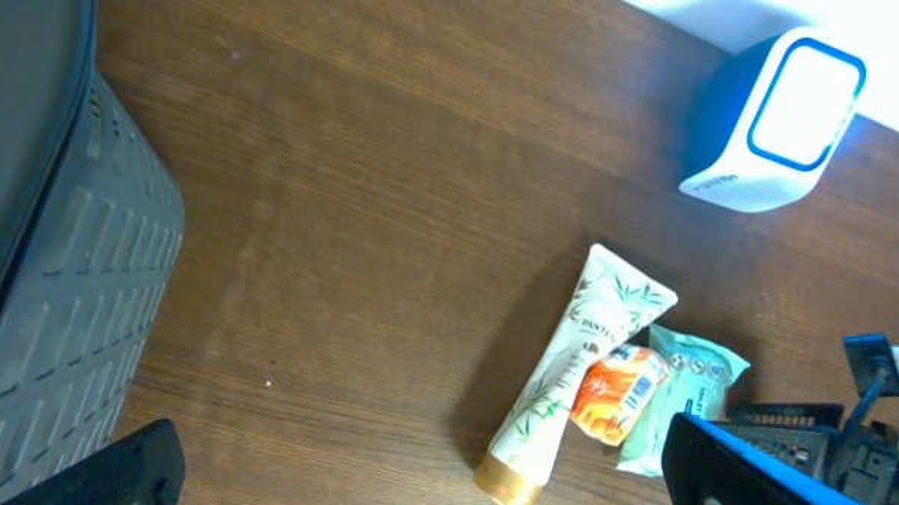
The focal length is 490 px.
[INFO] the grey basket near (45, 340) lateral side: left
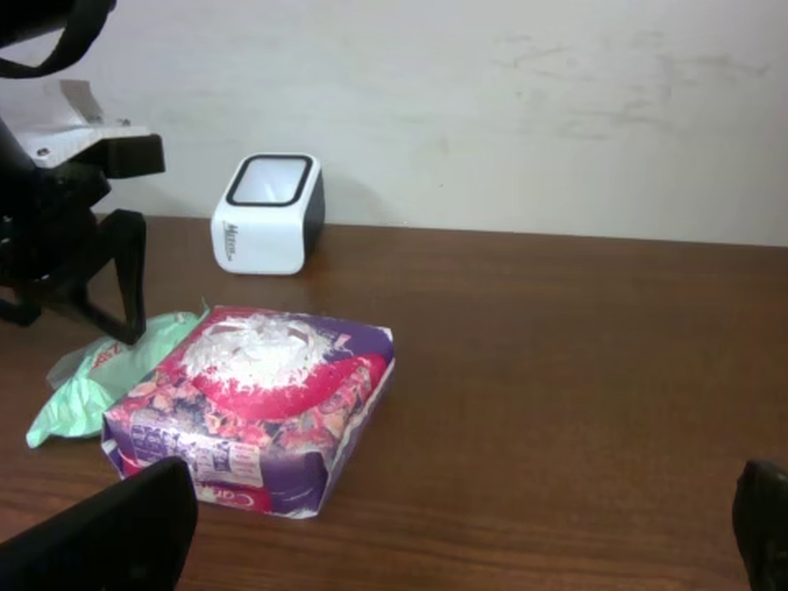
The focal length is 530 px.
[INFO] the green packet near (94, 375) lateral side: left
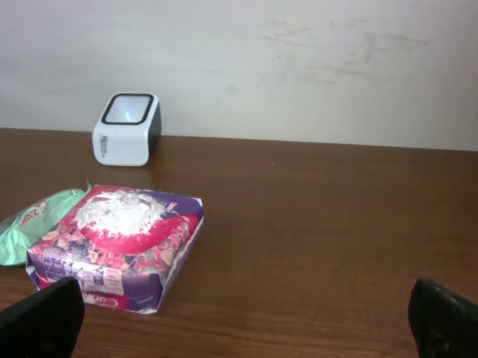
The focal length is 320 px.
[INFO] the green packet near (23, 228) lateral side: left
